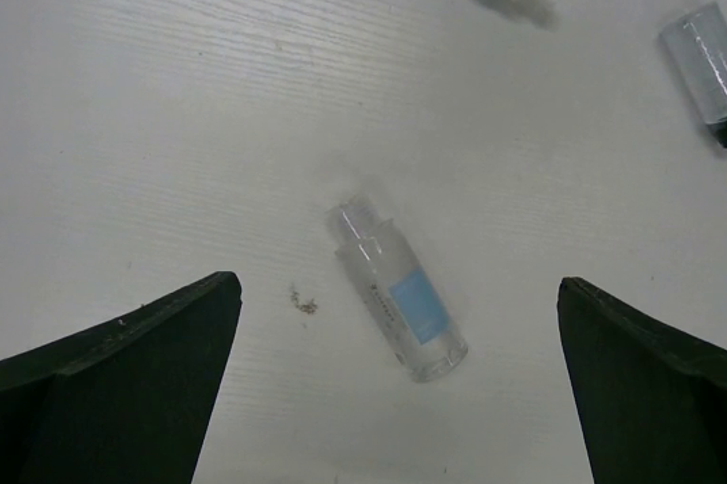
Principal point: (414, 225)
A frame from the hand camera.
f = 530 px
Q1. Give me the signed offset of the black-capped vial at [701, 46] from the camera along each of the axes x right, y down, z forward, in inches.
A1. (7.1, -4.4, 12.9)

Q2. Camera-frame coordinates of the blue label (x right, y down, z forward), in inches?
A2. (0.1, 1.8, 11.8)

